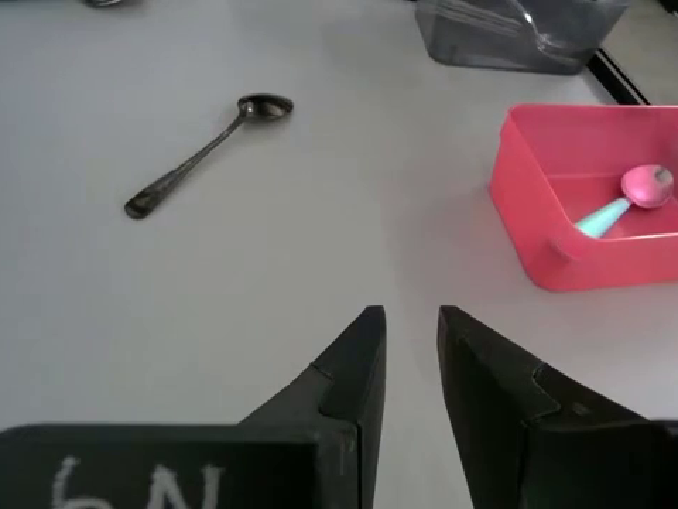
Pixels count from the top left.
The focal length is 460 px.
Prompt: How far is pixel (411,379) from where the picture was taken? [mm] Leave out the unit.
Response: 257

Prompt: I wonder if pixel (243,306) is further away from the camera than pixel (287,122). Write 1 for yes and 0 for no.
Response: 0

Prompt: i need the depth for pixel (98,405)
[mm] Leave out the unit.
Response: 237

Prompt: What's the distance to pixel (633,202) from the camera position? [mm] Leave out the unit.
Response: 350

